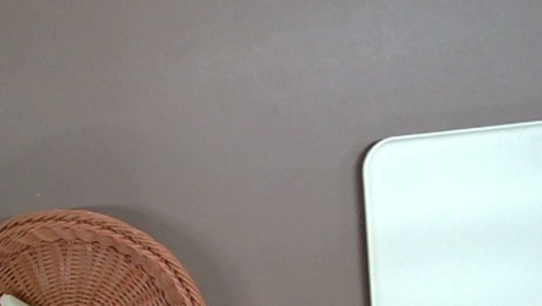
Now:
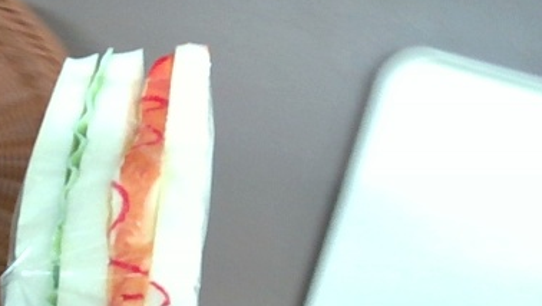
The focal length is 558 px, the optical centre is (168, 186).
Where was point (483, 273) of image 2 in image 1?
[485, 266]
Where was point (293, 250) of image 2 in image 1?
[348, 300]
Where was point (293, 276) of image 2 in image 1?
out of view
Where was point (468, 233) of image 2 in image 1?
[462, 243]
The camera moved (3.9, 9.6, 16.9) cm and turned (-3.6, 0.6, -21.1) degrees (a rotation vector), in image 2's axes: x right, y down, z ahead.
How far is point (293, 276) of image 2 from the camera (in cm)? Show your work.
Same point in image 1: out of view, so can't triangulate
Estimated depth ≈ 44.1 cm
